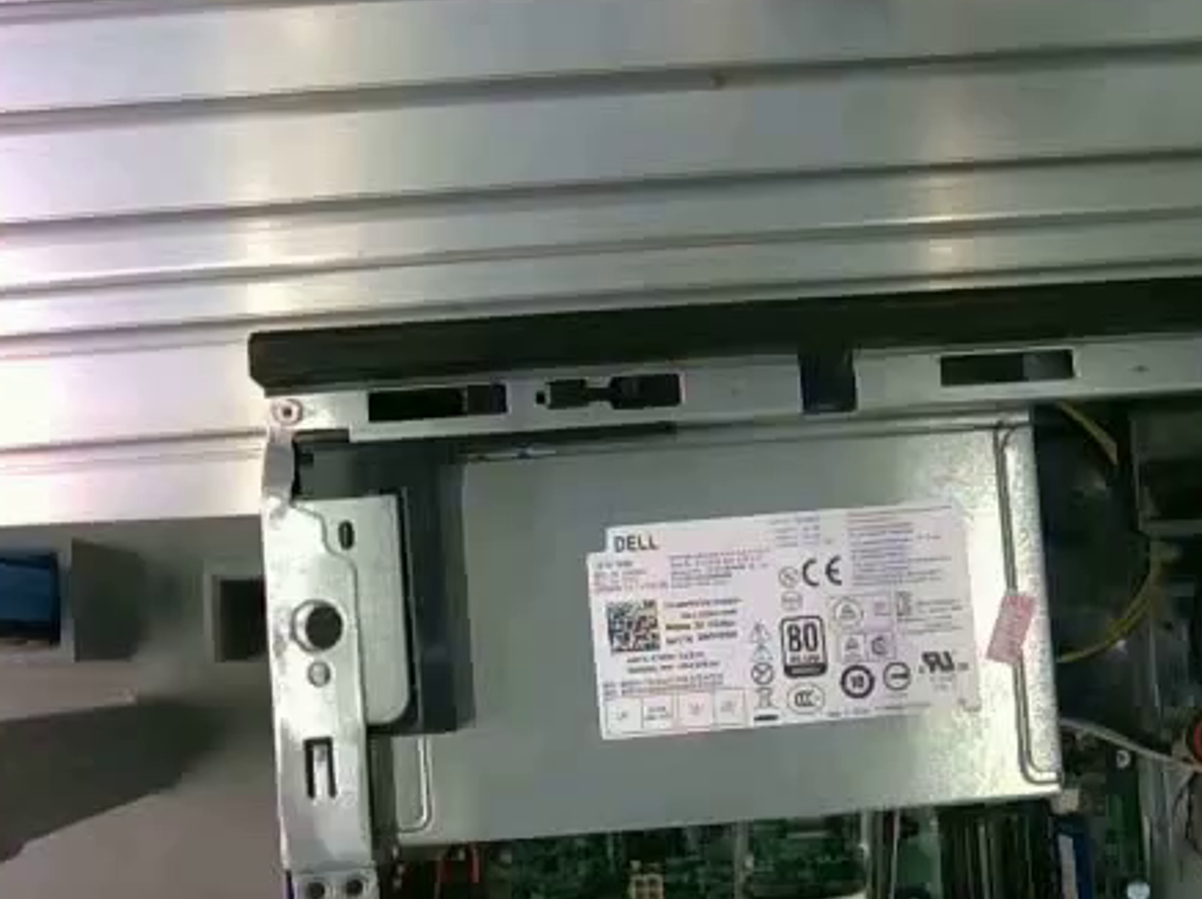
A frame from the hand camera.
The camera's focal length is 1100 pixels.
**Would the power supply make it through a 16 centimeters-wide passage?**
Yes

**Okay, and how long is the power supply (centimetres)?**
12.9 centimeters

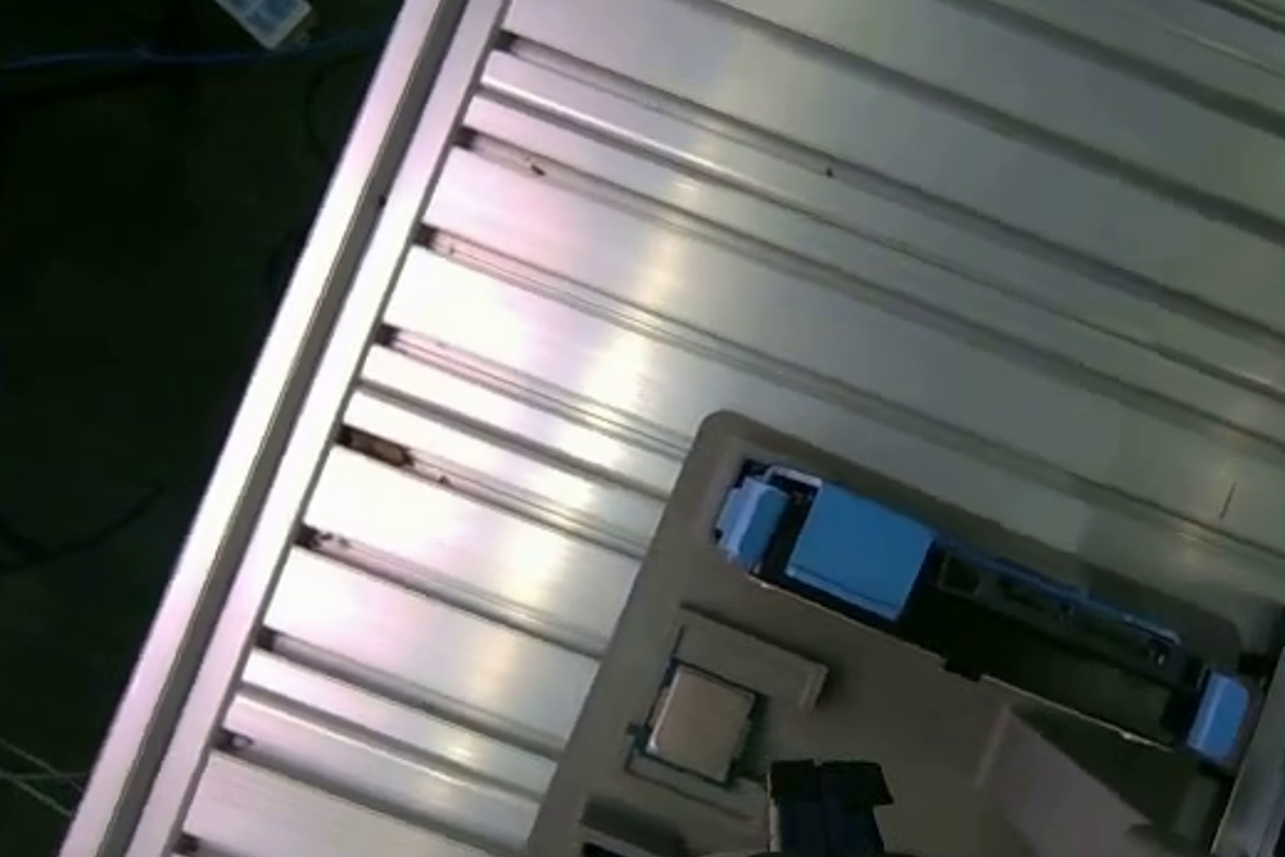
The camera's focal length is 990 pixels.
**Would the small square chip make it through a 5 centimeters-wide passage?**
Yes

